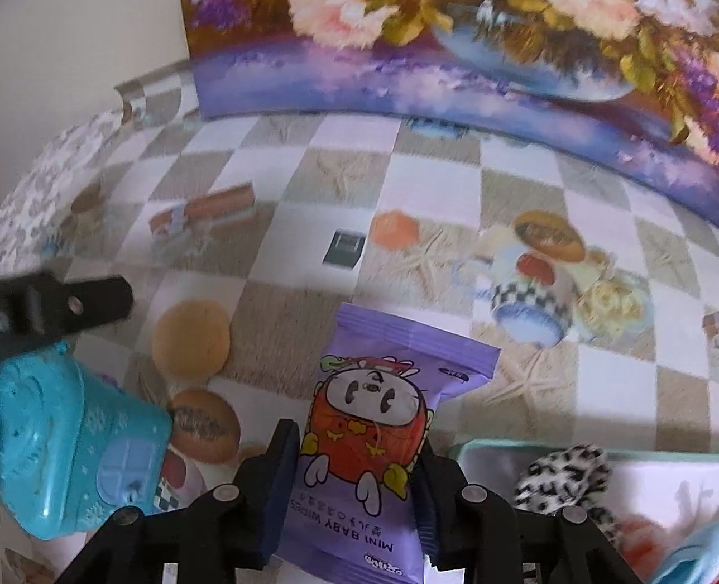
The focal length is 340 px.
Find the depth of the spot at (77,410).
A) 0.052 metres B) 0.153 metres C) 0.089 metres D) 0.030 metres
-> C
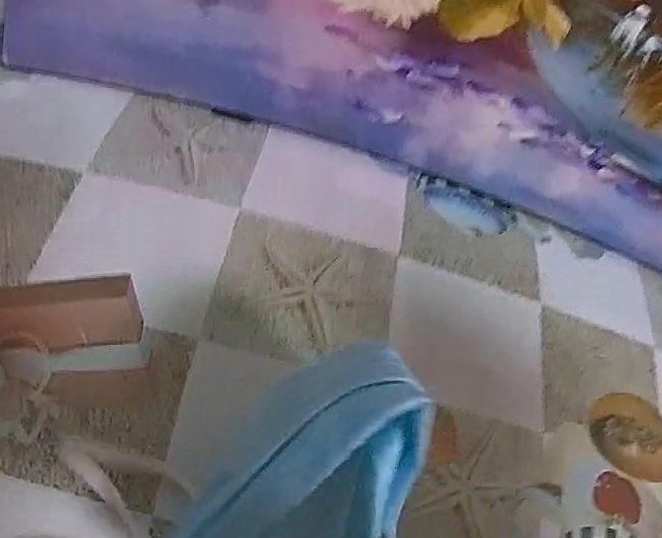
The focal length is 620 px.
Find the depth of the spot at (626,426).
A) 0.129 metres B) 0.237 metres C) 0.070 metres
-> B
